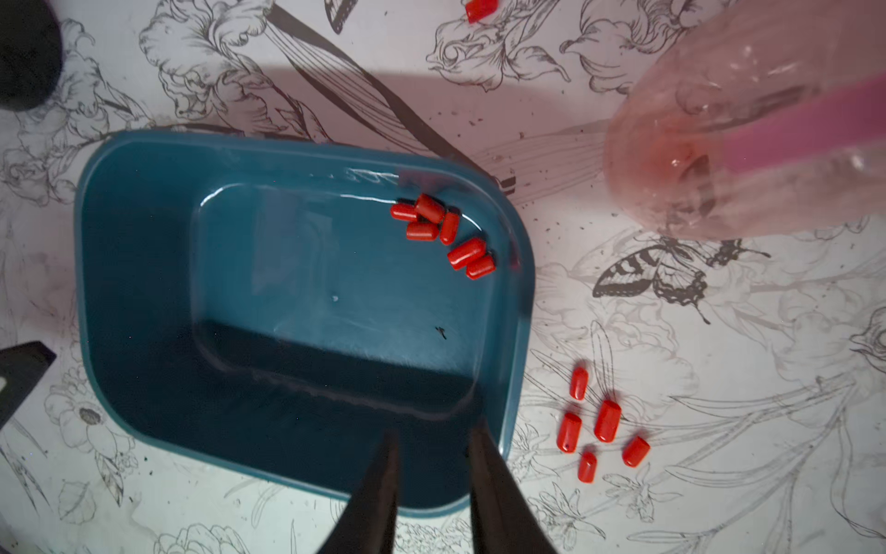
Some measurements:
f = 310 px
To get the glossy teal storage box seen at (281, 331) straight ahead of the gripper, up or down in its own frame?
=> down
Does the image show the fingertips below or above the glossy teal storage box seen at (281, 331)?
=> below
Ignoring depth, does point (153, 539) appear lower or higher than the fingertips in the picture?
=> lower
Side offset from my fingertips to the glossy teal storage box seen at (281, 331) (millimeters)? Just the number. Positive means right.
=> -114
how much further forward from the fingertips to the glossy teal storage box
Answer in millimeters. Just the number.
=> 122
